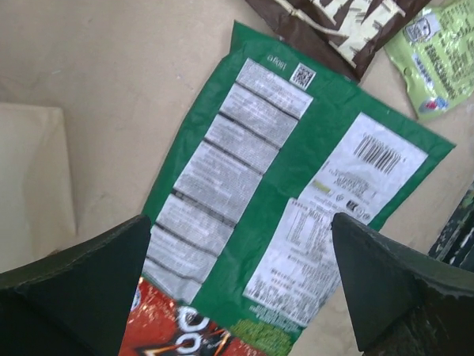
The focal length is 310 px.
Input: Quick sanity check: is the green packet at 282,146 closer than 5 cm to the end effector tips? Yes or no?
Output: No.
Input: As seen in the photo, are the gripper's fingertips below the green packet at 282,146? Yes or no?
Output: Yes.
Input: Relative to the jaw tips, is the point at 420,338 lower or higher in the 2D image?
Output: Lower.
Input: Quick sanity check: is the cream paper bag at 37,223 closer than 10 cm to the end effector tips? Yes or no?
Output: No.
